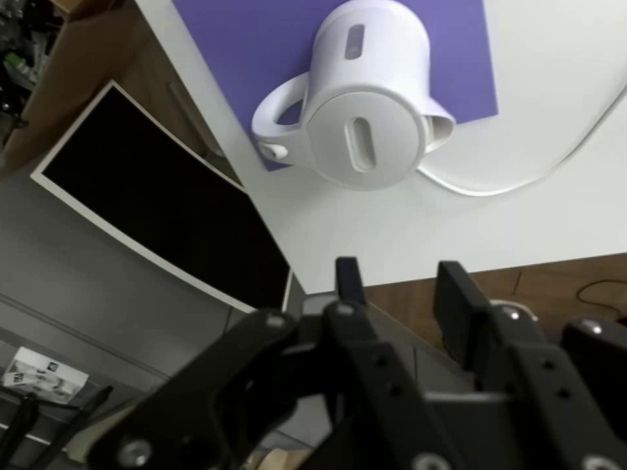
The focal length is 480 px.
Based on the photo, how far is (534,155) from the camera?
641 millimetres

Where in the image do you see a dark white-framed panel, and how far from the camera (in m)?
(154, 202), 1.263 m

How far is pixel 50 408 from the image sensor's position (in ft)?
4.174

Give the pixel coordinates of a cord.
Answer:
(598, 124)

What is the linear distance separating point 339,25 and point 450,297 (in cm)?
42.1

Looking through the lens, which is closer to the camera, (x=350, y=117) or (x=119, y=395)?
(x=350, y=117)

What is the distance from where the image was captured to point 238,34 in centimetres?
56.8

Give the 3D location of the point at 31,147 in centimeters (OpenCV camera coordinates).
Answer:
(-66.8, -20.8, 113.8)

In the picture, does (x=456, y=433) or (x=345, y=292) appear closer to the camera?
(x=456, y=433)

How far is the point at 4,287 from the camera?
1.055 metres

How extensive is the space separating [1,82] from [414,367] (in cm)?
177.8

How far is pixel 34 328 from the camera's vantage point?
3.475 feet

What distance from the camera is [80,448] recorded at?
1219 mm

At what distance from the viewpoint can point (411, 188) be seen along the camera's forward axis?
0.700 m

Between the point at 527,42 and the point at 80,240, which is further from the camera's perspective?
the point at 80,240

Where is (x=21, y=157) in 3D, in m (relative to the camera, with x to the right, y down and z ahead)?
(-0.690, -0.183, 1.134)

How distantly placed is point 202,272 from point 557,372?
1.226 m

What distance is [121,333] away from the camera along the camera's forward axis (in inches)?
46.54

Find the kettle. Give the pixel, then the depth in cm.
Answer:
(368, 65), 41.8 cm

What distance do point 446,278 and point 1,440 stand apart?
4.674 ft
